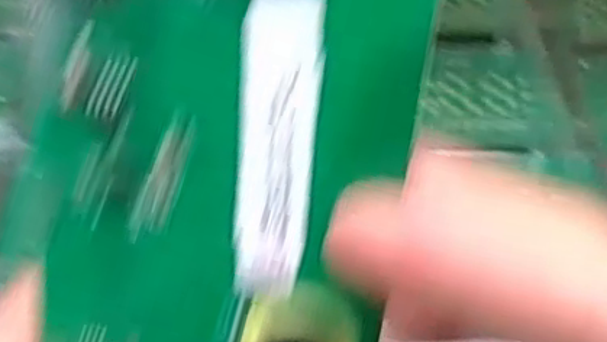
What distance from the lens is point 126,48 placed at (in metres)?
0.14

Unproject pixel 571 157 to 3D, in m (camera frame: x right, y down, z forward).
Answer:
(0.108, -0.006, 0.361)

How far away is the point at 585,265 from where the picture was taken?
131 mm

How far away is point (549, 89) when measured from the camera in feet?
1.28

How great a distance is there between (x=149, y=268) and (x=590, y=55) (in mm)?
310

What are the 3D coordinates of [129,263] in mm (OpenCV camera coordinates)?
(-29, 15, 152)

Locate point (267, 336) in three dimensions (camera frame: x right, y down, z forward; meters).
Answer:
(-0.006, 0.029, 0.156)

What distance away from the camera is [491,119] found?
375 millimetres

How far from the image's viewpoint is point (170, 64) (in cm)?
13.6

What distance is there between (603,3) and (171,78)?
35.2cm

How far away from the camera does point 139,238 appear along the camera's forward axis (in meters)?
0.15

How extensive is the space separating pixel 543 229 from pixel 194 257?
0.186 feet

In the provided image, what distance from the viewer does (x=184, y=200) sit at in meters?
0.14

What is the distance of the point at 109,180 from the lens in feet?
0.48

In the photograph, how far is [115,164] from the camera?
0.14 meters
